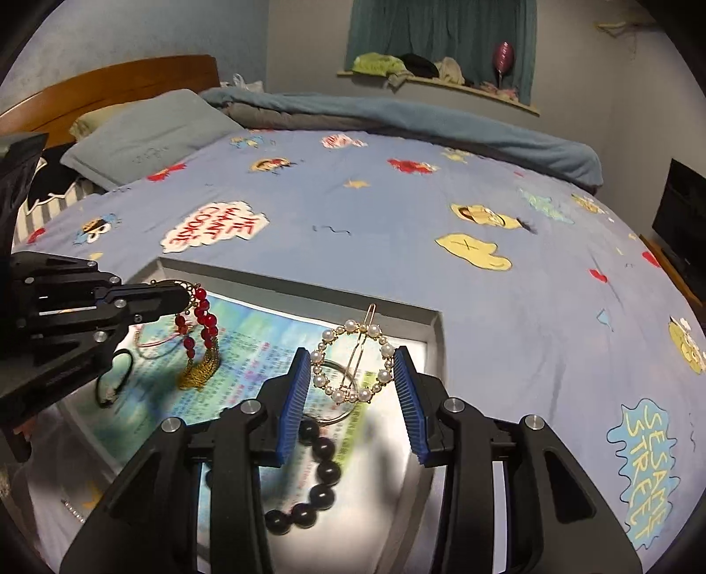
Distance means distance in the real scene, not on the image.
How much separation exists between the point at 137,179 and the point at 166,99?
57.7 centimetres

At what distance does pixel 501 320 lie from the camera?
8.86 inches

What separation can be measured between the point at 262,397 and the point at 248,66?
2.40m

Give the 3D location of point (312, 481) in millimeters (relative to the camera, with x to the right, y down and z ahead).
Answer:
(-22, 110, 126)

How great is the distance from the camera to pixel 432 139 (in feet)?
2.90

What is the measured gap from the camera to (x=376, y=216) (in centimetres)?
38.4

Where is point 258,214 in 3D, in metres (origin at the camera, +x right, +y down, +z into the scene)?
(-0.138, -0.112, 0.384)

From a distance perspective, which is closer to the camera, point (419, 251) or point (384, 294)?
point (384, 294)

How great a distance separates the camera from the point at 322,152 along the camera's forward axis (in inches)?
26.61

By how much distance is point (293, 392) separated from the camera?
0.293ft

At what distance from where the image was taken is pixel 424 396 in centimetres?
8.5

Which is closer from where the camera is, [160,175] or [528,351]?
[528,351]

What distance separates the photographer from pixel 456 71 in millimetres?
1583

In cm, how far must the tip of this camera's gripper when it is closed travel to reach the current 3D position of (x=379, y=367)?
6.7

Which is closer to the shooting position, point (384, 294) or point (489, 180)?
point (384, 294)

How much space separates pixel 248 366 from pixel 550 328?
0.28m

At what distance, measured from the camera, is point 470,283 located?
26.7cm

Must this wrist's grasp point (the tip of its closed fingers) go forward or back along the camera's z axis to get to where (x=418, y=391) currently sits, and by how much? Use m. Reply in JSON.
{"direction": "back", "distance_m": 0.041}

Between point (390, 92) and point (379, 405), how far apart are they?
2.24m

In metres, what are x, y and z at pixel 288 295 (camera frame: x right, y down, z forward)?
(-0.050, 0.005, 0.219)

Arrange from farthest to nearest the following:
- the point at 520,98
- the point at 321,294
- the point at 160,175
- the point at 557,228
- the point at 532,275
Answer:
the point at 520,98 > the point at 160,175 > the point at 557,228 > the point at 532,275 > the point at 321,294

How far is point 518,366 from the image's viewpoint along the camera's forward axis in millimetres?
185

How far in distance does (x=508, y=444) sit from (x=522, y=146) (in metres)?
1.09

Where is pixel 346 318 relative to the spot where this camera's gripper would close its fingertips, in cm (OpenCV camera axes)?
(-0.4, -1.3, 8.4)

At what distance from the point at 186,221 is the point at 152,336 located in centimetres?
23.7

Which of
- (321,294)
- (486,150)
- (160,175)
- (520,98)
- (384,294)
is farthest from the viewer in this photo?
(520,98)

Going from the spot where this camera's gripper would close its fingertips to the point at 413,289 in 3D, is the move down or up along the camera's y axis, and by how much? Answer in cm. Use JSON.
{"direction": "up", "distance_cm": 3.6}
